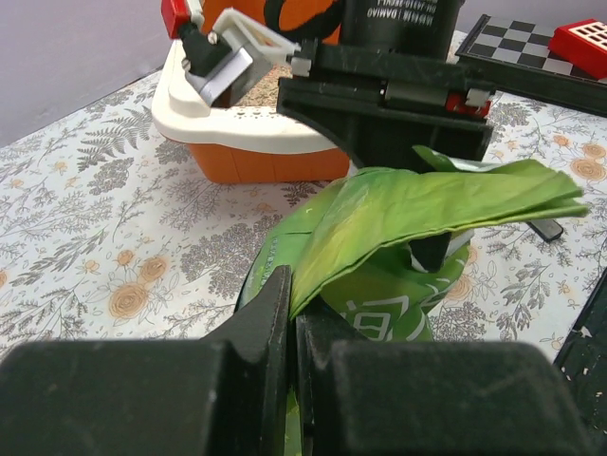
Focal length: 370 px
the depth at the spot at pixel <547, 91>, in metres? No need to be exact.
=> 0.54 m
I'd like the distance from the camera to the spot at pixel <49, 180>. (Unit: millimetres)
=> 495 mm
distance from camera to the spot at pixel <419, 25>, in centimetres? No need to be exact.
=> 17 cm
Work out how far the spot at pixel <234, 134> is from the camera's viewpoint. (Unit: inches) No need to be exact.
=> 14 in
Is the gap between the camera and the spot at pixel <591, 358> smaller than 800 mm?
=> yes
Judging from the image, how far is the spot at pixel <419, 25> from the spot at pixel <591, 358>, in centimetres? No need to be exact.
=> 33 cm
